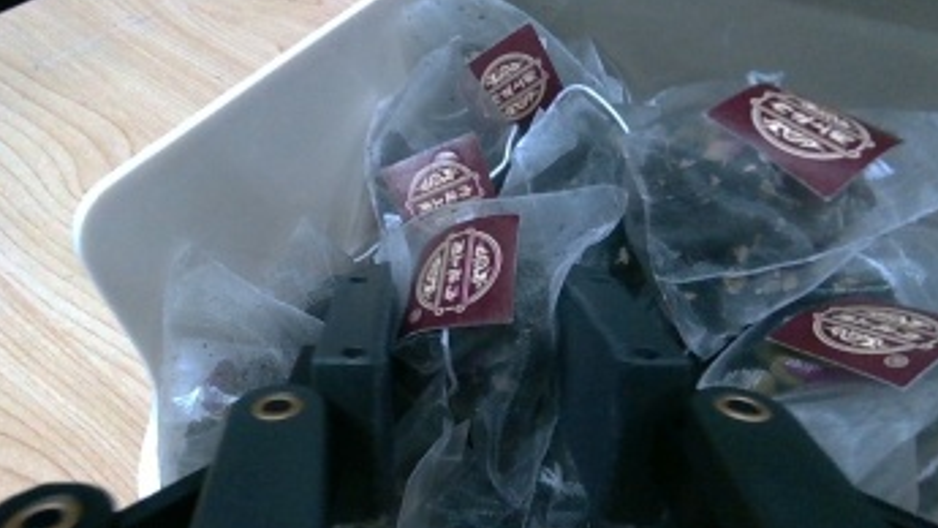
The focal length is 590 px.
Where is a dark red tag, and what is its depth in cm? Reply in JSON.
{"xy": [515, 69], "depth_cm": 12.6}
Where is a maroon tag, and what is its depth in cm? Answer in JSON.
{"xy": [822, 145], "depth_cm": 8.1}
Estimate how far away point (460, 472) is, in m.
0.08
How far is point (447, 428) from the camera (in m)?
0.08
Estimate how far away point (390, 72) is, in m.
0.13
